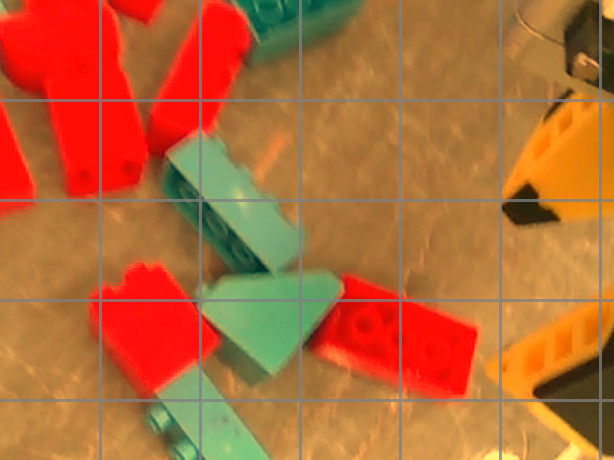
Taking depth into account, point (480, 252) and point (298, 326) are 4.6 inches apart.
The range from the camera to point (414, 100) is 14.5 inches.
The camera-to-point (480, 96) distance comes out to 15.0 inches.
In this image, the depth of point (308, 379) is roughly 11.8 inches.
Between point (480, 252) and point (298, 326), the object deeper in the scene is point (480, 252).
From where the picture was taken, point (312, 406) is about 11.6 inches away.
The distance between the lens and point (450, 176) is 14.1 inches.
